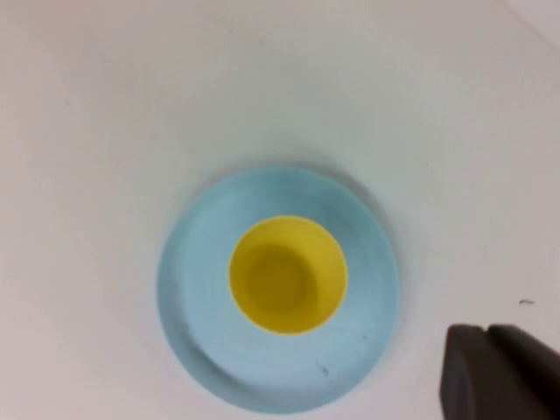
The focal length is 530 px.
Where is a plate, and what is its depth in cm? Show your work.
Position in the image: (257, 369)
Opposite edges: (157, 290), (398, 290)
Span in pixels = 398 - 157 = 241 px
True span ~ 18.2 cm
Distance from the camera = focal length * true span / span in pixels = 530 * 18.2 / 241 = 40.0 cm
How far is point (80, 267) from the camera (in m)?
0.39
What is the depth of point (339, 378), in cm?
39.2
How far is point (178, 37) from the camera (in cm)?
41.9
